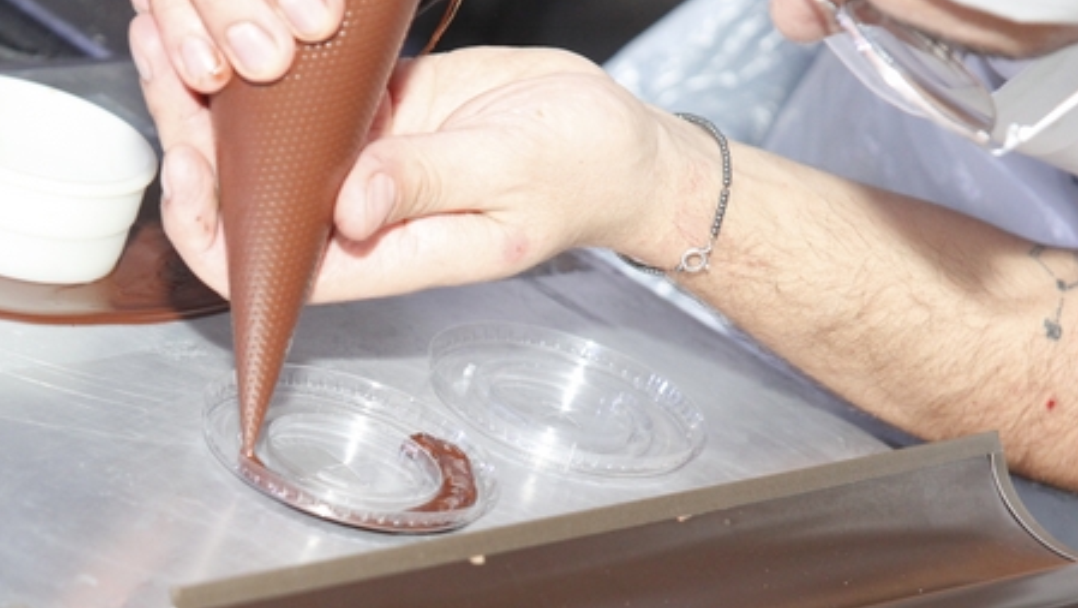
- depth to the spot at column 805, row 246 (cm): 96.4
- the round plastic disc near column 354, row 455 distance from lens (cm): 79.7
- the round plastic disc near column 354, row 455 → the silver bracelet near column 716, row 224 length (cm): 21.0
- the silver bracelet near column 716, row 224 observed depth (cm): 94.1
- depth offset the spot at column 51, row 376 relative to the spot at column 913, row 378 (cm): -17.2
